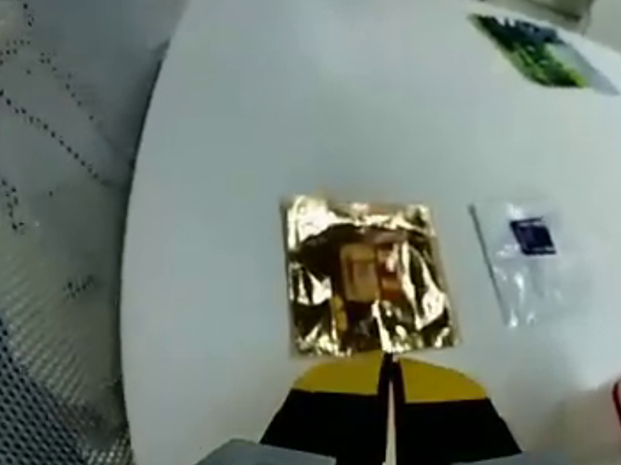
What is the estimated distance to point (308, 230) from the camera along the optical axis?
0.153 m

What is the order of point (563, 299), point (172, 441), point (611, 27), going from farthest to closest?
point (611, 27) > point (563, 299) > point (172, 441)

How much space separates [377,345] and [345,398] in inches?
1.98

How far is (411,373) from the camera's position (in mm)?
95

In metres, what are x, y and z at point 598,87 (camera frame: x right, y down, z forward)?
(0.292, -0.146, 0.280)

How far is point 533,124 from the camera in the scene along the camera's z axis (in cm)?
21.7

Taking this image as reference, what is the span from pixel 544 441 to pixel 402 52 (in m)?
0.252

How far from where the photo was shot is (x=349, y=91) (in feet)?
0.669

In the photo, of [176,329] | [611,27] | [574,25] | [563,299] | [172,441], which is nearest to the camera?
[172,441]

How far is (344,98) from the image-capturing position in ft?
0.655

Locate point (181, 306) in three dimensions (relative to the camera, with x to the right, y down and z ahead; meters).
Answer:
(-0.048, 0.028, 0.130)

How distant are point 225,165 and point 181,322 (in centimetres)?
7.3

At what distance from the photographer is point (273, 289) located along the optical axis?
13.9 centimetres

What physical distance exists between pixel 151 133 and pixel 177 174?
0.031 metres

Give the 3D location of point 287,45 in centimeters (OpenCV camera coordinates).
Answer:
(-1.9, -12.0, 22.2)

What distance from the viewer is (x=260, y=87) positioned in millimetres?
196

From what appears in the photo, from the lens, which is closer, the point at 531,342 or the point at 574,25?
the point at 531,342

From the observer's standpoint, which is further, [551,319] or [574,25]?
[574,25]

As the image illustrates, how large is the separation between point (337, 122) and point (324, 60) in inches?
2.26

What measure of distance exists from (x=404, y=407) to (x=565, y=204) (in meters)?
0.171

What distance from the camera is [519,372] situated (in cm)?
12.8

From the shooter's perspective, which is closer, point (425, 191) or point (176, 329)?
point (176, 329)

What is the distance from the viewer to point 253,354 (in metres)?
0.125
